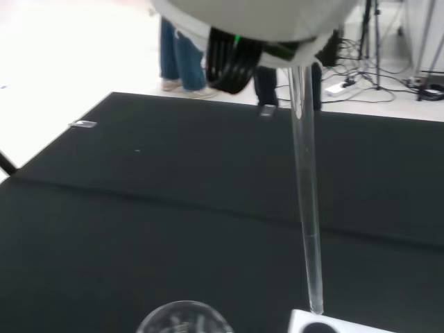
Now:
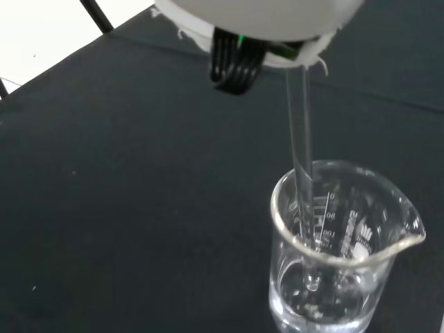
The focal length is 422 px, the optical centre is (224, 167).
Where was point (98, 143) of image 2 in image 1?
[5, 288]
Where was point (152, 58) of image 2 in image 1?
[53, 197]
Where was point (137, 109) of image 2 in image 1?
[40, 250]
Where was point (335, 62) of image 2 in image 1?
[206, 185]
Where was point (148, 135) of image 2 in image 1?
[50, 274]
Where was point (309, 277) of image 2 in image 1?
out of view
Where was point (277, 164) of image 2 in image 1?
[160, 285]
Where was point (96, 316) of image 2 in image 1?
out of view
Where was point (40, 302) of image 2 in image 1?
out of view
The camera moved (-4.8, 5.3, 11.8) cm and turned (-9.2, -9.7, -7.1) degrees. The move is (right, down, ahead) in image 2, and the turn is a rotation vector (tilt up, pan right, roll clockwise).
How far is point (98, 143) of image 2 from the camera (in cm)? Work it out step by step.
Same point in image 1: (5, 288)
Lens distortion: small
Without the rotation = (5, 288) rotated by (9.2, 9.7, 7.1) degrees = (86, 191)
Shift in y = 191 - 143 = 48 px
Pixels from centre = 191 - 167 = 24 px
Depth = (focal length * move down - pixels from centre * move ahead) / shift = (422 * 5.3 - 24 * 11.8) / 48 = (2236.6 - 283.2) / 48 = 1953.4 / 48 = 40.7 cm
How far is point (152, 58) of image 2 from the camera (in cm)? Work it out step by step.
Same point in image 1: (53, 197)
Lens distortion: small
Without the rotation = (53, 197) rotated by (9.2, 9.7, 7.1) degrees = (133, 113)
Shift in y = 113 - 58 = 55 px
Pixels from centre = 113 - 167 = -54 px
Depth = (focal length * move down - pixels from centre * move ahead) / shift = (422 * 5.3 - (-54) * 11.8) / 55 = (2236.6 - (-637.2)) / 55 = 2873.8 / 55 = 52.3 cm
